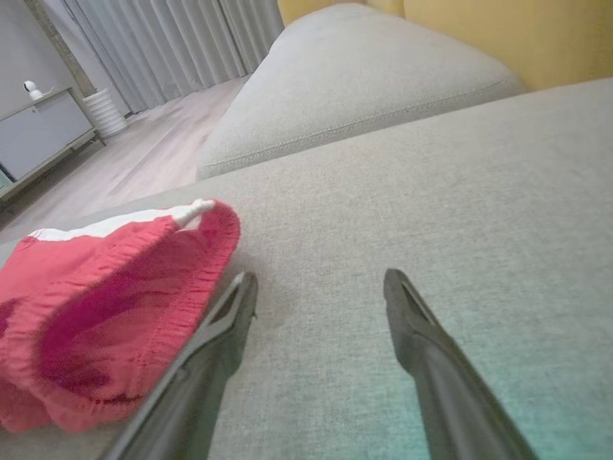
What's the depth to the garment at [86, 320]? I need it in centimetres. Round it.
13 cm.

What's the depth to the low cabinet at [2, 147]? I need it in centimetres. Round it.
193 cm.

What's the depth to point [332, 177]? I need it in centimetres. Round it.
26 cm.

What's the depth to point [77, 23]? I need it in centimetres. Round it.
325 cm.

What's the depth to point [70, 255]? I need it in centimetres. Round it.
15 cm.

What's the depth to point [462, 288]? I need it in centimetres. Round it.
14 cm.

